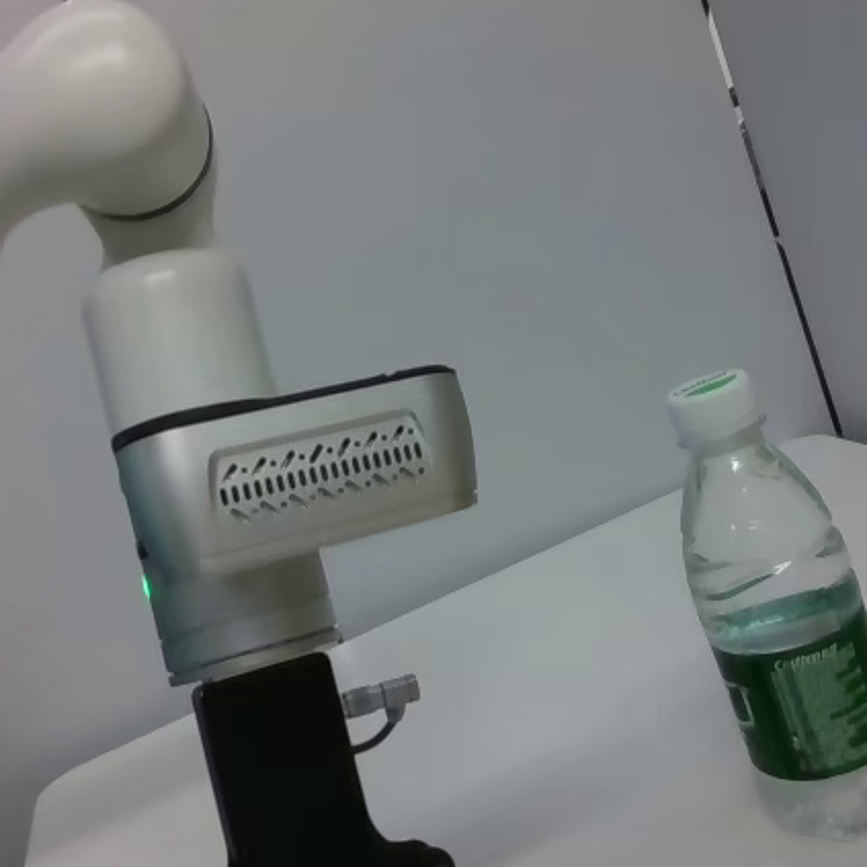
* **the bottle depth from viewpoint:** 17.5 in
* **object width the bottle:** 2.3 in
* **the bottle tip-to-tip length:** 7.0 in
